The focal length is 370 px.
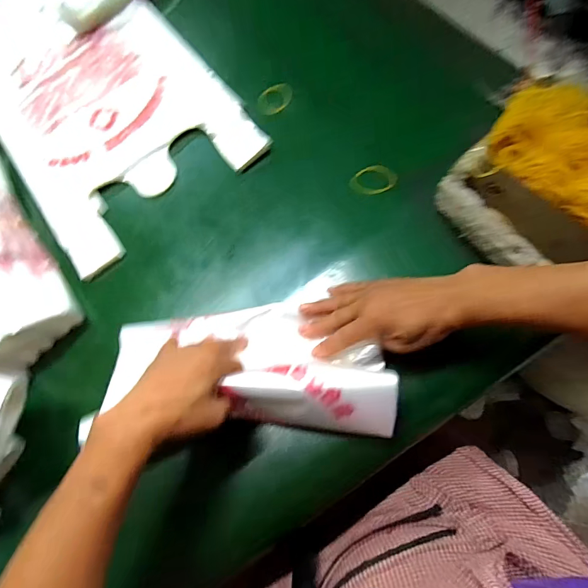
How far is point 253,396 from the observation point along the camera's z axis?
1.079ft

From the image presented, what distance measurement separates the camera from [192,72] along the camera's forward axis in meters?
0.565

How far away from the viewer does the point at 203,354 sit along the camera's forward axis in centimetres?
32.3

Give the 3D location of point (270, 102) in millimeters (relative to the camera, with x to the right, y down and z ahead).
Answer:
(-34, -258, 522)

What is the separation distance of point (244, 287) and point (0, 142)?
0.440 metres

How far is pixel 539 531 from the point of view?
1.257ft

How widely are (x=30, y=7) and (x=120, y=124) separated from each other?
26.9cm

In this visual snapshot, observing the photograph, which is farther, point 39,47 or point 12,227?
point 39,47

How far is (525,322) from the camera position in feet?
0.987

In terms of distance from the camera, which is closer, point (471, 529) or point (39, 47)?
point (471, 529)

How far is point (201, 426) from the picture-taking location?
0.293 metres

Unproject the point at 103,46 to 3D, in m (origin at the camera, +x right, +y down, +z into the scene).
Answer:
(-0.299, -0.384, 0.588)

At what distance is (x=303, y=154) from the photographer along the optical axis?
49.4 centimetres

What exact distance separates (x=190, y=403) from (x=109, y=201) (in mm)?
342

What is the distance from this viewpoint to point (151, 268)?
1.518 feet

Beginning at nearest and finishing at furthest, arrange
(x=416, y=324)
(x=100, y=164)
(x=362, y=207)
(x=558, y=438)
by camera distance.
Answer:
(x=416, y=324)
(x=362, y=207)
(x=100, y=164)
(x=558, y=438)

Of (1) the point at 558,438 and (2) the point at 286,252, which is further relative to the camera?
(1) the point at 558,438

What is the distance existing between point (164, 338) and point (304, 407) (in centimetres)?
17.5

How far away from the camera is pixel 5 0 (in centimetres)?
60.5

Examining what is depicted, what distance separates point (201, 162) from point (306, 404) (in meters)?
0.360

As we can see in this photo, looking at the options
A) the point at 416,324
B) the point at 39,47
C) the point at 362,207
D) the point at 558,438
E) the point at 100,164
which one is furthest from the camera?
the point at 558,438

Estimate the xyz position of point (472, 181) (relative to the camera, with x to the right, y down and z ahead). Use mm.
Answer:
(180, -113, 399)

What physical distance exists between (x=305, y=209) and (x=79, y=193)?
1.020ft
